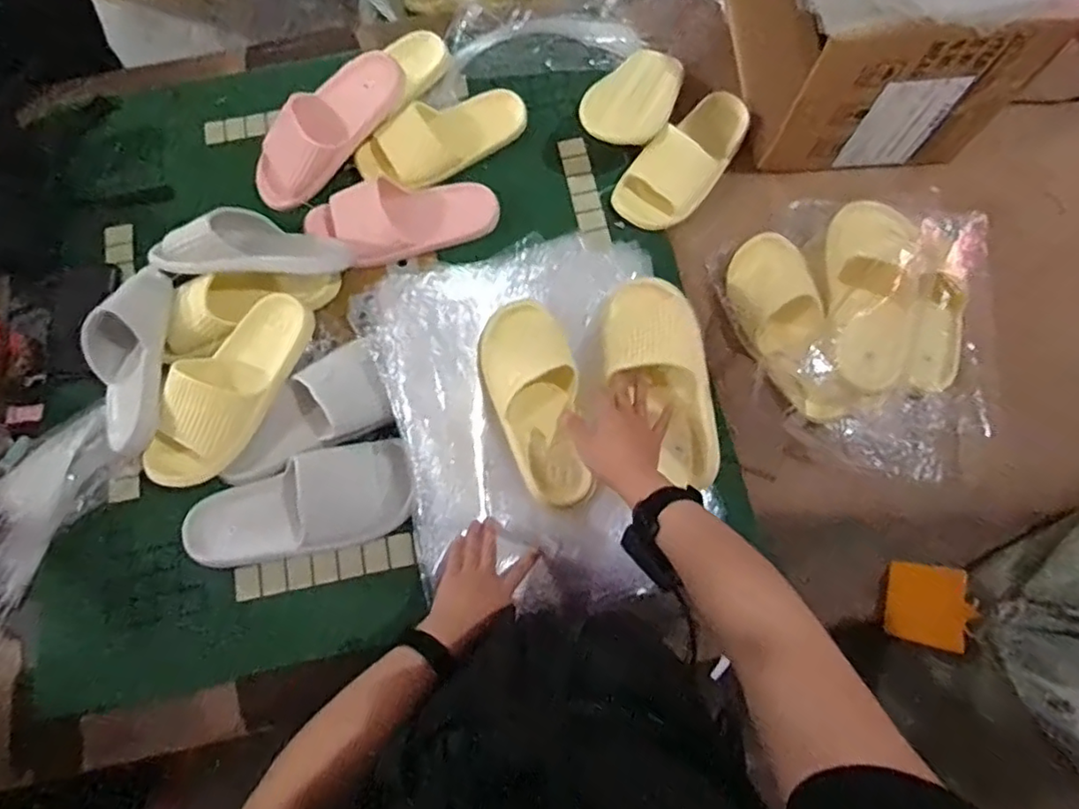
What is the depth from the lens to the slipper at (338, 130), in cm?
84.5
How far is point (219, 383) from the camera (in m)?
0.724
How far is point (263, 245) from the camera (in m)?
0.746
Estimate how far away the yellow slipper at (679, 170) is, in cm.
86.5
